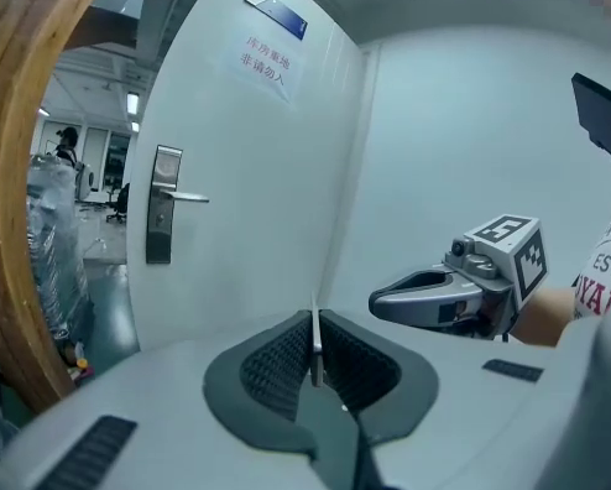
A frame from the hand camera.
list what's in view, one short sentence A white door with a handle and sign, two grippers, marker tags, part of a person's arm, a wooden frame and plastic-wrapped items.
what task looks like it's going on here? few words Probably opening or closing a door
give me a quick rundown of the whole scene A gripper with dark, textured jaws points toward an open white door with a metal handle and a paper sign in red Chinese characters. On the right, a hand-held gripper with black-and-white square markers on it is in view, with part of a person's arm behind it. Through the doorway on the left there's a bright room with plastic-wrapped items and someone in the background.
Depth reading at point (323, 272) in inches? ~41.8 inches
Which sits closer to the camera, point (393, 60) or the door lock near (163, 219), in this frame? The door lock near (163, 219)
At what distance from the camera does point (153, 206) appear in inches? ~17.2 inches
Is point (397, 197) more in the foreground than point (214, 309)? Nope
